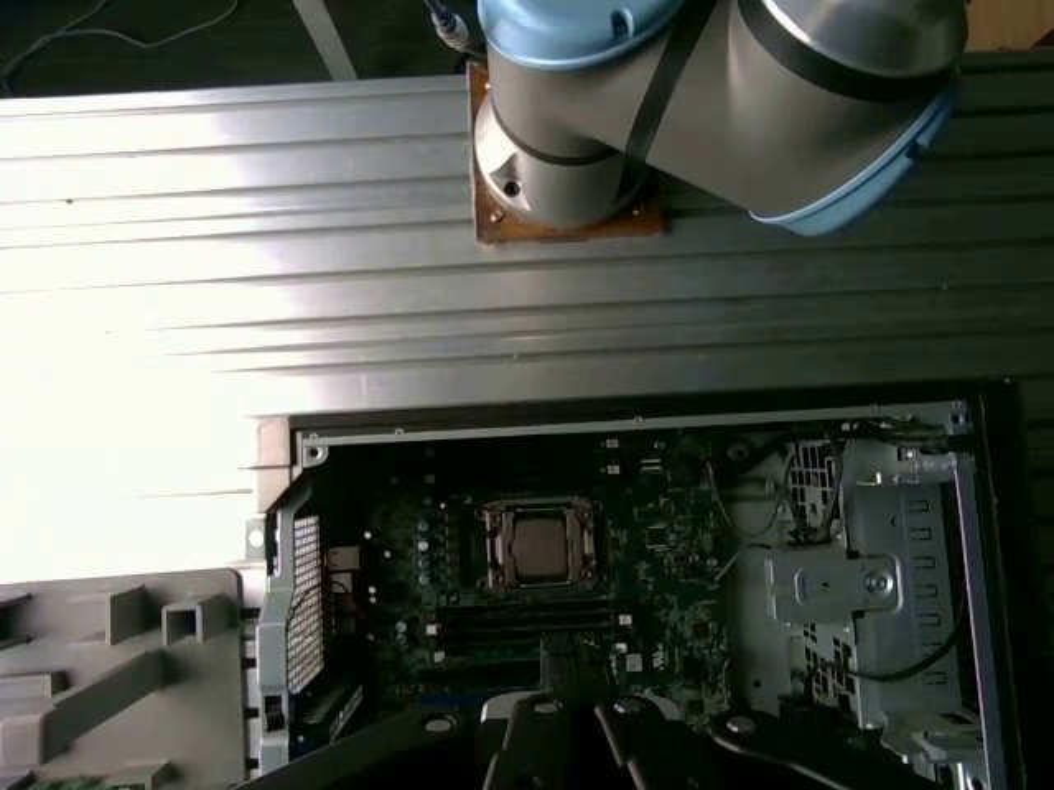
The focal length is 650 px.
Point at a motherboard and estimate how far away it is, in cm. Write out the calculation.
Location: (503, 543)
Opposite edges: (354, 595), (718, 576)
Span in the image = sqrt((718 - 354)^2 + (595 - 576)^2) = 364 px
Real span ≈ 28.5 cm
Depth = focal length * real span / span in the image = 650 * 28.5 / 364 = 50.9 cm
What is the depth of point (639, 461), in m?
0.523
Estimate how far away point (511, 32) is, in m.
0.344
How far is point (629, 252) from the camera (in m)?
0.563
